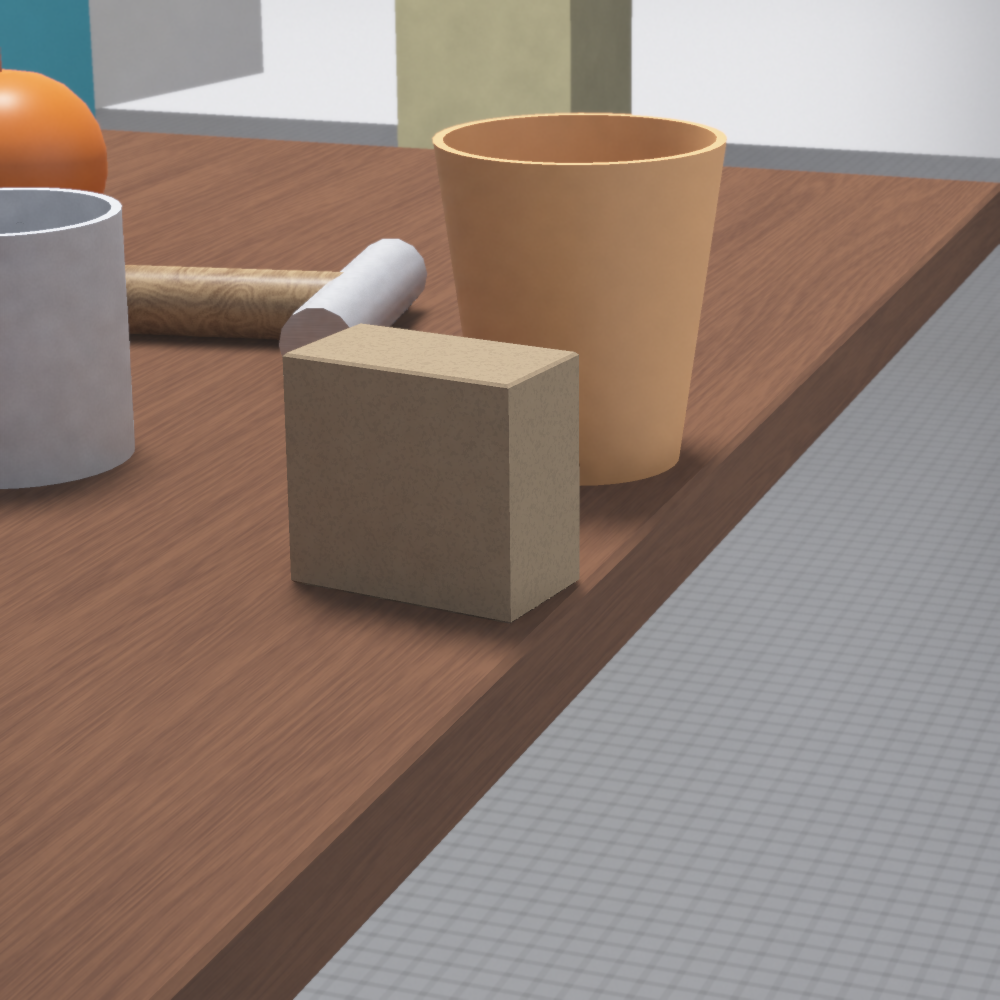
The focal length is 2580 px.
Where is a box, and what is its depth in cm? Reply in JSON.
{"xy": [433, 469], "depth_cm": 65.2}
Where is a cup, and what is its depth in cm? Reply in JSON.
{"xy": [590, 262], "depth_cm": 73.4}
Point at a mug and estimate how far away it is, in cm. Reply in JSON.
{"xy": [62, 337], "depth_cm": 76.0}
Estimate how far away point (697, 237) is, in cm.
74.9
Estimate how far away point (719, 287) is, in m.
1.00
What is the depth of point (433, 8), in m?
3.13
